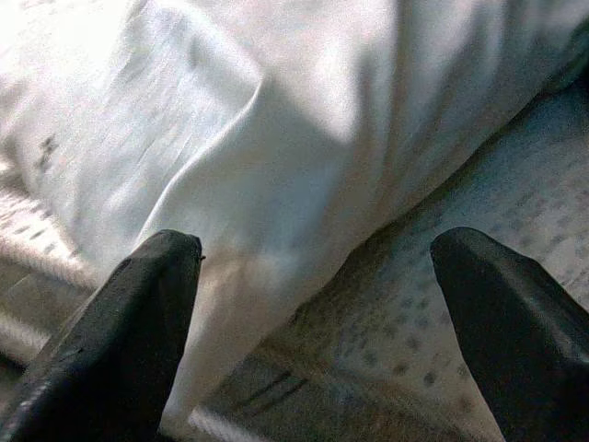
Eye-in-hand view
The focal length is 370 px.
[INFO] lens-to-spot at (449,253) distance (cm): 9.7
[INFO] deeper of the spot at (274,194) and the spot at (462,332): spot at (274,194)
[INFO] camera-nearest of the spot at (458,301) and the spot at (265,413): spot at (458,301)
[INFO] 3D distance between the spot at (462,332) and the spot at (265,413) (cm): 18.2
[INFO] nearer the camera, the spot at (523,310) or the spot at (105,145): spot at (523,310)
